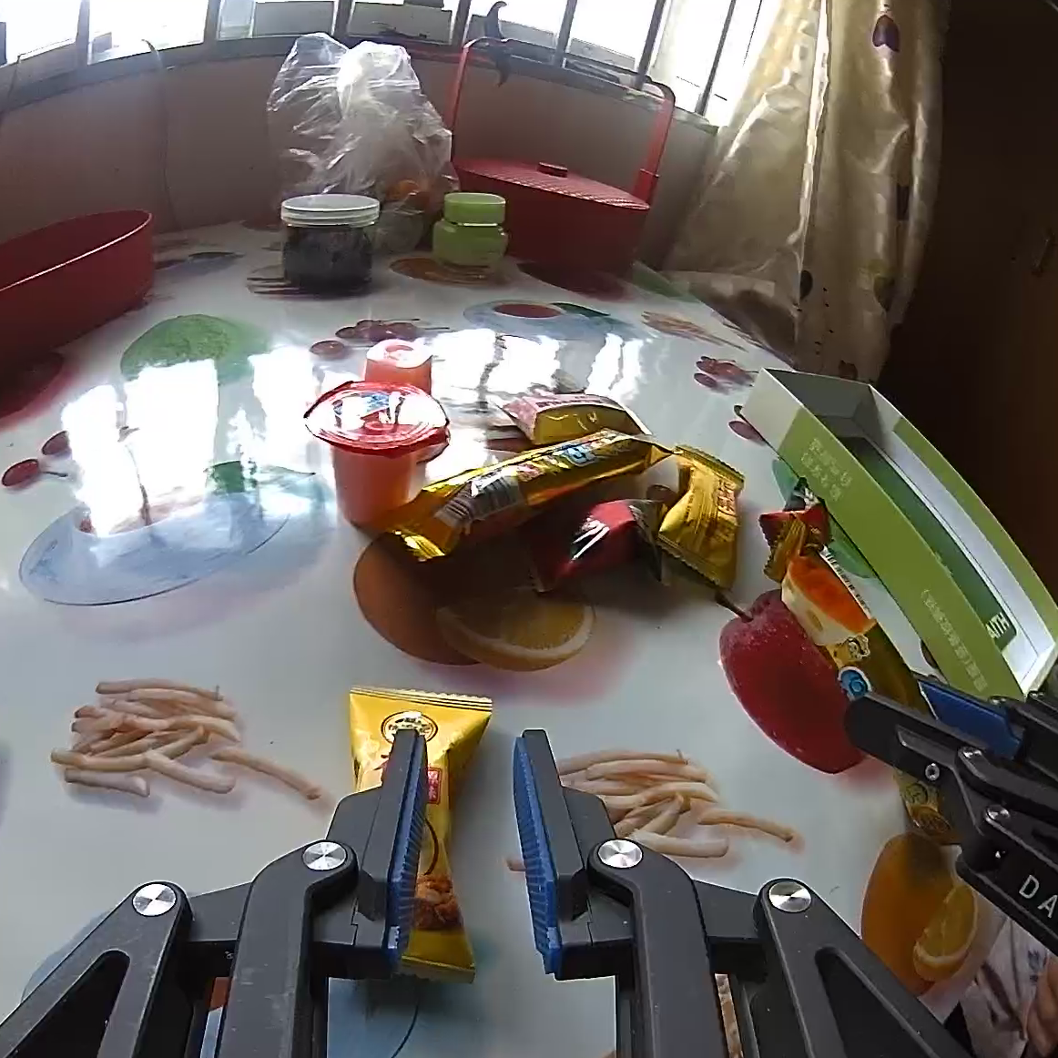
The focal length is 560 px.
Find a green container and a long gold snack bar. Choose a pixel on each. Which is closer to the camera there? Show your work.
Green container: at (471, 235), depth ~ 36.8 cm
Long gold snack bar: at (481, 502), depth ~ 18.5 cm
Compare the depths: 18.5 < 36.8
Answer: long gold snack bar
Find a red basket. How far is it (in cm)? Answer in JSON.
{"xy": [51, 284], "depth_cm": 23.1}
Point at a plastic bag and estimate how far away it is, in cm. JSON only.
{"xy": [355, 136], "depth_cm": 32.7}
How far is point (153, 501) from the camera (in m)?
0.20
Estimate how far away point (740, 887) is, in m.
0.14
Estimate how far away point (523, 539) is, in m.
0.21
